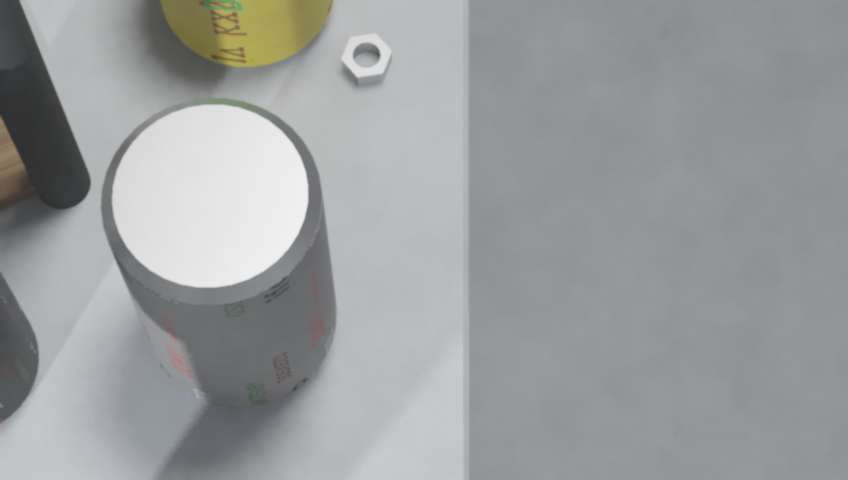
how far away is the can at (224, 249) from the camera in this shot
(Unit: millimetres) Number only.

633

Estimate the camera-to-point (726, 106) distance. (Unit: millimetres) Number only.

1787

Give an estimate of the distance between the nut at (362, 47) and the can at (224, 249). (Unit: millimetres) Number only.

171

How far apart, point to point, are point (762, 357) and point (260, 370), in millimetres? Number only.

1064

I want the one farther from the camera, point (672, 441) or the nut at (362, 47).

point (672, 441)

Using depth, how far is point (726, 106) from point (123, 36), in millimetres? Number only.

1061

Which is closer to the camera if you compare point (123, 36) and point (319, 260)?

point (319, 260)

